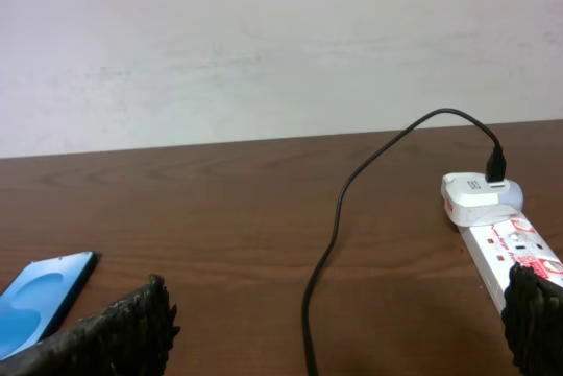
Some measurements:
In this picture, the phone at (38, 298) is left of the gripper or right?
Looks like left.
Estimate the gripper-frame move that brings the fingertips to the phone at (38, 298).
You'd move 28.5 centimetres left, 16.3 centimetres down and 17.7 centimetres forward.
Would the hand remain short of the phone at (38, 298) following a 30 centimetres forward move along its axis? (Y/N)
N.
